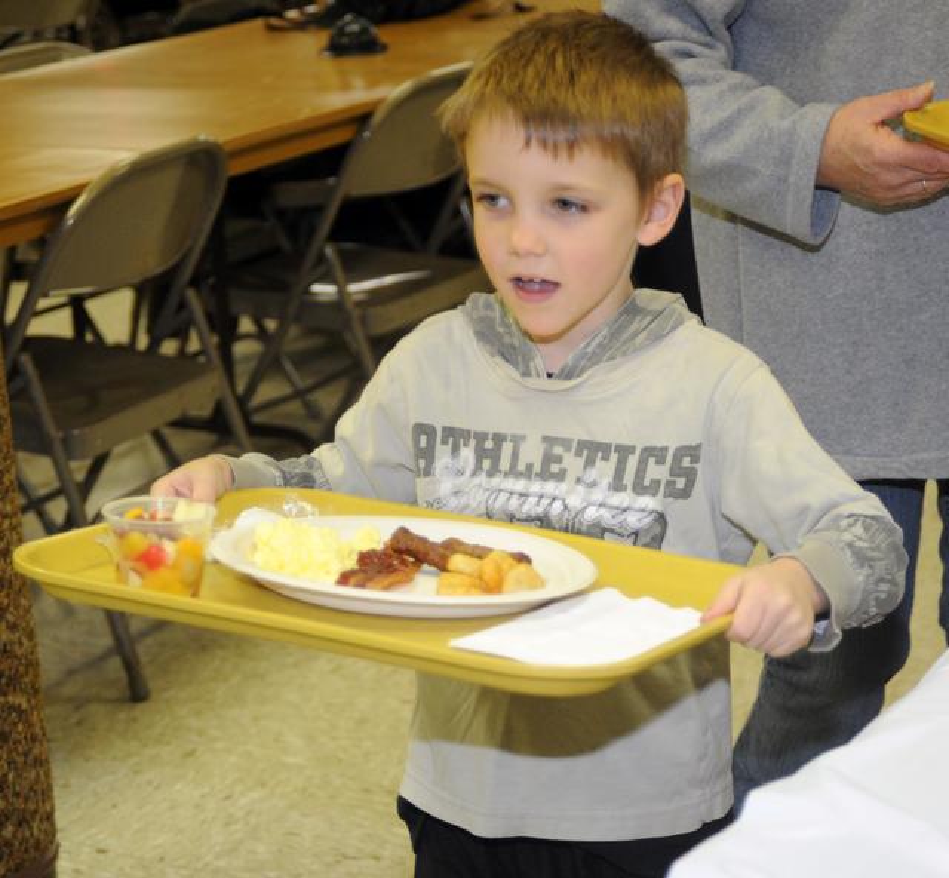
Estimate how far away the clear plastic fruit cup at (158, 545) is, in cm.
173.3
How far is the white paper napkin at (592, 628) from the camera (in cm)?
163.1
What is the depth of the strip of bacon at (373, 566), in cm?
174.5
